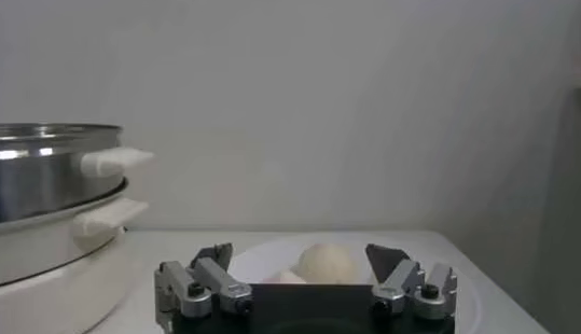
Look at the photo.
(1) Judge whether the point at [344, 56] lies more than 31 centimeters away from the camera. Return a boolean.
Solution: True
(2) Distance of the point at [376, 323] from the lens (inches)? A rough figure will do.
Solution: 6 inches or so.
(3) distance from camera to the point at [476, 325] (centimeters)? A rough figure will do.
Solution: 39 centimeters.
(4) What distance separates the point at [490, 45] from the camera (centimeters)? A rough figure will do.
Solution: Looks like 63 centimeters.
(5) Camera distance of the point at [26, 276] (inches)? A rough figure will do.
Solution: Maybe 12 inches.
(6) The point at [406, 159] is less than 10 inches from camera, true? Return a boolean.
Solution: False
